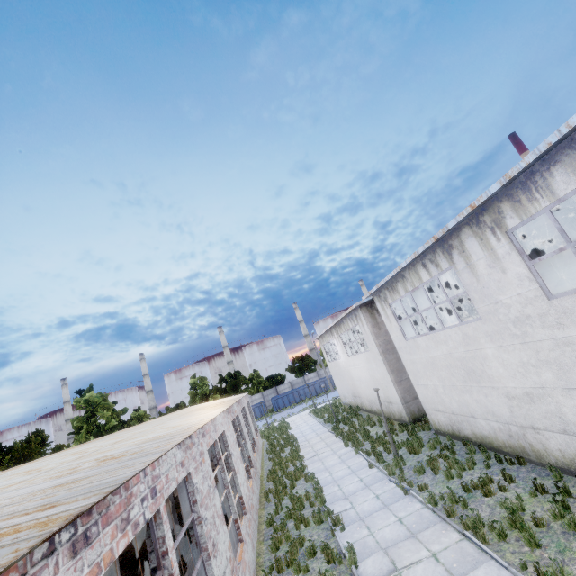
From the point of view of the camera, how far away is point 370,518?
9945mm

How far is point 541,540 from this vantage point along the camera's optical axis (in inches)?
264

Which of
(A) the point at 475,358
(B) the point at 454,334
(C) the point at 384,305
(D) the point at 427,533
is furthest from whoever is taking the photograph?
(C) the point at 384,305

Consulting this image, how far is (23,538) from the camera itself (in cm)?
234

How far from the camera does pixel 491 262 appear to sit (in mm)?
8695

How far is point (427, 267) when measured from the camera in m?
11.6

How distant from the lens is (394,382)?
1828 cm

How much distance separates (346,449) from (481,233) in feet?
48.5

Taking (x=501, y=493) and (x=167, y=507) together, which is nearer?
(x=501, y=493)

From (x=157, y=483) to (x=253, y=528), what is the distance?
29.5ft

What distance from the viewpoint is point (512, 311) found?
855cm

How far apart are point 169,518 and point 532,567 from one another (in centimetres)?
1198

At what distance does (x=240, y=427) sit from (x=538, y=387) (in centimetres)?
1490

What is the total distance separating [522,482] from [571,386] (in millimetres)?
3659

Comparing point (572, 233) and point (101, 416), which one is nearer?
point (572, 233)

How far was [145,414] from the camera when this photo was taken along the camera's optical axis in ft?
182

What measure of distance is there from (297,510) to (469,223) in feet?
40.4

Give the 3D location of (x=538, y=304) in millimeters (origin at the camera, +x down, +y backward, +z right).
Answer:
(447, -7734, 6731)

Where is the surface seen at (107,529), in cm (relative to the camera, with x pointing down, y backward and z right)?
(277, -331, -207)

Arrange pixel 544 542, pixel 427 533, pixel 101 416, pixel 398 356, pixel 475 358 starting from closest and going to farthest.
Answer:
1. pixel 544 542
2. pixel 427 533
3. pixel 475 358
4. pixel 398 356
5. pixel 101 416

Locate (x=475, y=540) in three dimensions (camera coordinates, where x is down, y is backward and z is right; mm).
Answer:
(6321, -7211, 4698)

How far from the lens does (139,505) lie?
4.09 metres

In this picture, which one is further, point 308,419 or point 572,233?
point 308,419
